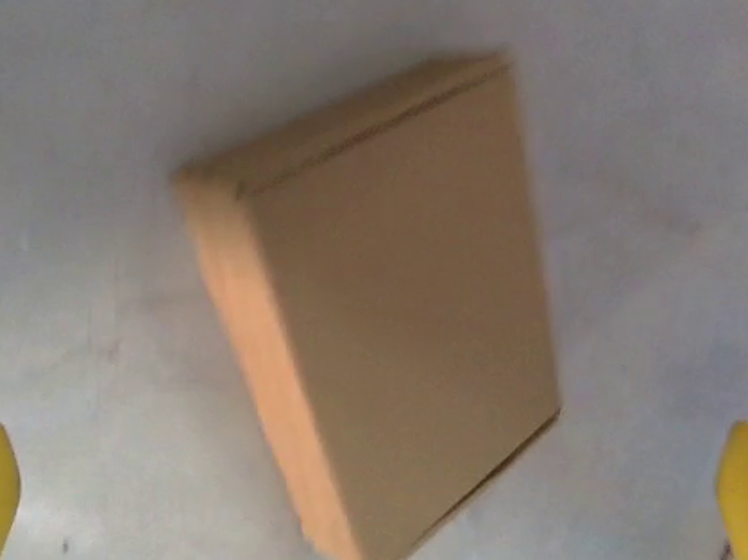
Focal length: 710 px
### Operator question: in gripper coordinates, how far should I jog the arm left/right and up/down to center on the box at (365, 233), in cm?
0.1 centimeters right, then 5.8 centimeters down.

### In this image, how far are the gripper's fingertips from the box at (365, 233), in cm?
About 17.6 centimeters.

